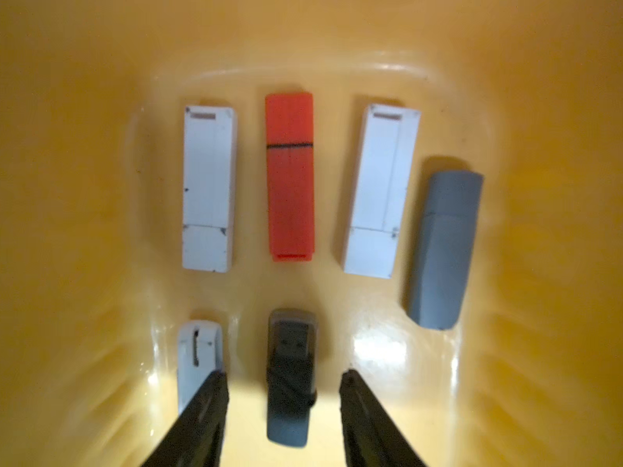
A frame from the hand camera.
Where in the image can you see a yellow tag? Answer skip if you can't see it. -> skip
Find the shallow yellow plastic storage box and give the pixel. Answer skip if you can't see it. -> column 46, row 201
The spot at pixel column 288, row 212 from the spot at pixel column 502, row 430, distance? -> 104 mm.
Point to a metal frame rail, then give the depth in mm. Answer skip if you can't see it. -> skip
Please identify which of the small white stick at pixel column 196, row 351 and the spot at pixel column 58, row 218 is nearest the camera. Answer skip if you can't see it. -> The spot at pixel column 58, row 218.
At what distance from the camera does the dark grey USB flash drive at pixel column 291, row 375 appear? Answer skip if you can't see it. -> 100 mm.
